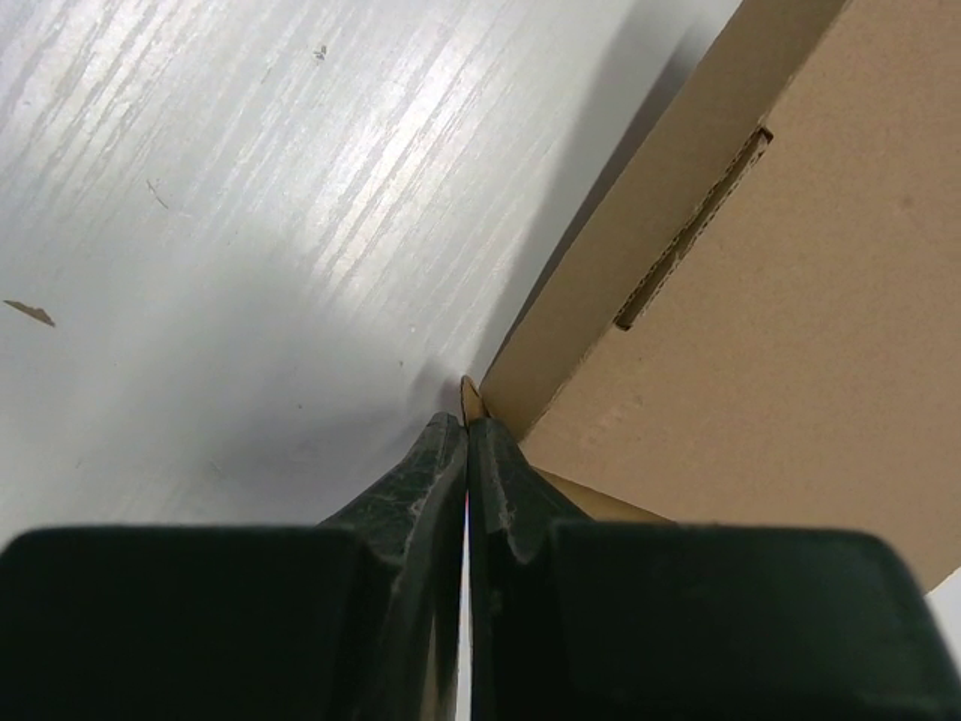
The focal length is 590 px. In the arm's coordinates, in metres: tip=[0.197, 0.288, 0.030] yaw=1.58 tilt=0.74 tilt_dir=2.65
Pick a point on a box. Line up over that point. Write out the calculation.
Box: at (736, 353)
Going straight down, the gripper lands at: (442, 408)
Offset right in the picture ≈ 0.065 m
Offset up in the picture ≈ 0.018 m
Picture right, in the arm's axes = (cos(yaw), sin(yaw)) = (cos(1.58), sin(1.58)) = (-0.009, 1.000)
Picture up, in the arm's axes = (-sin(yaw), cos(yaw)) = (-1.000, -0.009)
Move = offset right × picture right + offset up × picture up = 0.065 × (-0.009, 1.000) + 0.018 × (-1.000, -0.009) = (-0.019, 0.065) m
Goal = tip + move = (0.197, 0.288) + (-0.019, 0.065) = (0.178, 0.353) m
Length of the move = √((-0.019)² + 0.065²) = 0.068 m
Lined up to begin with (within 0.02 m)? 0.068 ≥ 0.02, so no
